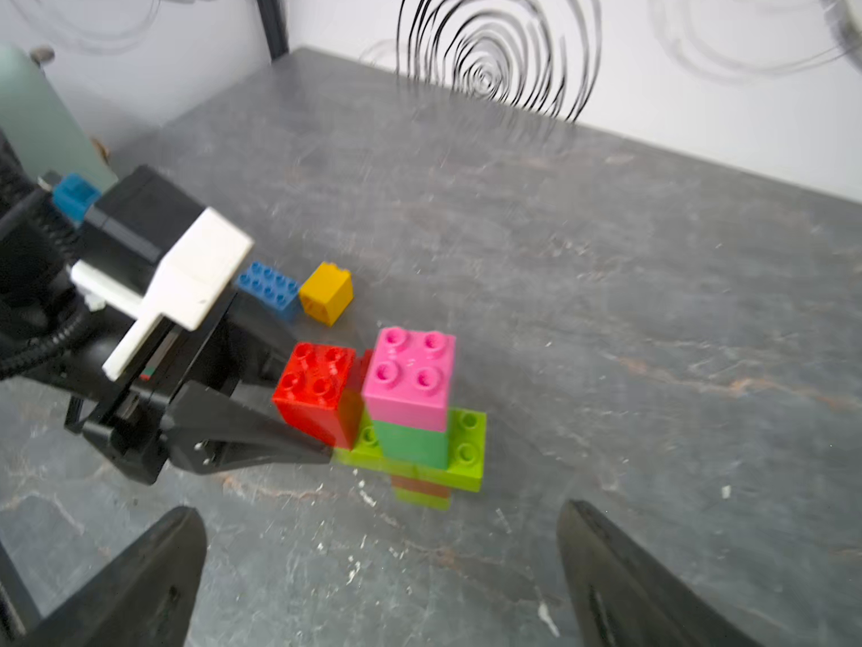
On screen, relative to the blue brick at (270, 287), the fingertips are lower.
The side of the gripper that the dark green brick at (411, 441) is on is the right.
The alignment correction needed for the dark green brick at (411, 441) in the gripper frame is 0.5 inches right and 1.5 inches down.
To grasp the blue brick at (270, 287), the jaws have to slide left.
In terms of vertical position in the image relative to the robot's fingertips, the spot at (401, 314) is further up.
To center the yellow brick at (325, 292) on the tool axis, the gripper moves 2.1 inches left and 2.2 inches down.
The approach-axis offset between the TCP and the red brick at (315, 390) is 3.0 inches.
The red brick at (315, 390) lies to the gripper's left.
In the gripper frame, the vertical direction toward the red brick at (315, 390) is down.
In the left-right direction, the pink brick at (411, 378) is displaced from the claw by 0.4 inches right.
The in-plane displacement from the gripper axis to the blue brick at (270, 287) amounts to 4.2 inches left and 2.3 inches down.
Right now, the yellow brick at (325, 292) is 10.1 inches from the gripper tips.
